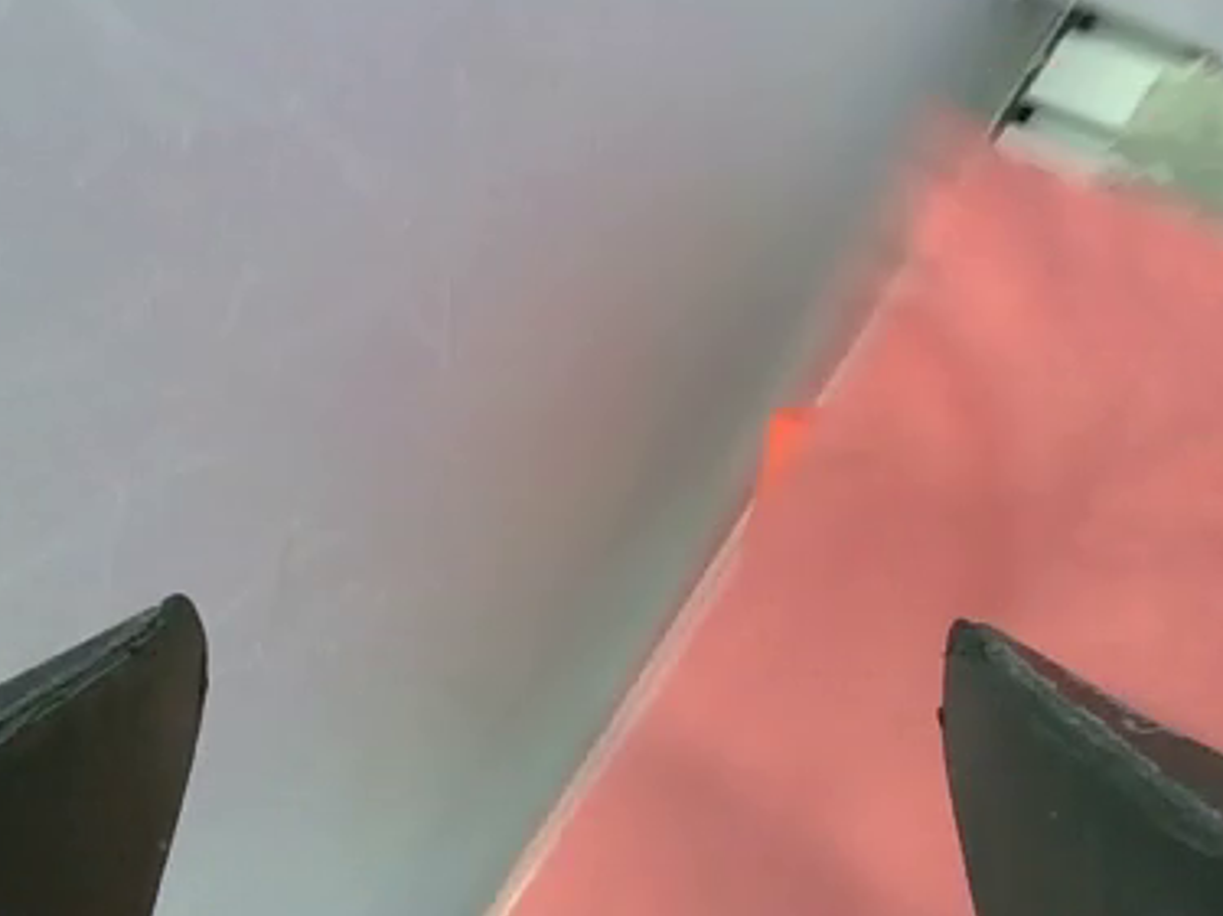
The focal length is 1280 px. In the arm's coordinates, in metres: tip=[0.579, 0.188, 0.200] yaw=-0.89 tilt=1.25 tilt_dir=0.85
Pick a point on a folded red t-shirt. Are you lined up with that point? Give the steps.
Folded red t-shirt: at (1149, 620)
Going straight down, the gripper lands at: (888, 774)
Error right in the image ≈ 0.053 m
Error up in the image ≈ 0.029 m
Image right, in the arm's axes = (cos(yaw), sin(yaw)) = (cos(-0.89), sin(-0.89)) = (0.629, -0.777)
Image up, in the arm's axes = (-sin(yaw), cos(yaw)) = (0.777, 0.629)
Move = error right × image right + error up × image up = 0.053 × (0.629, -0.777) + 0.029 × (0.777, 0.629) = (0.056, -0.023) m
Target = tip + move = (0.579, 0.188) + (0.056, -0.023) = (0.635, 0.165) m
Length of the move = √(0.056² + (-0.023)²) = 0.061 m
Lined up (within 0.02 m)? 0.061 ≥ 0.02, so no
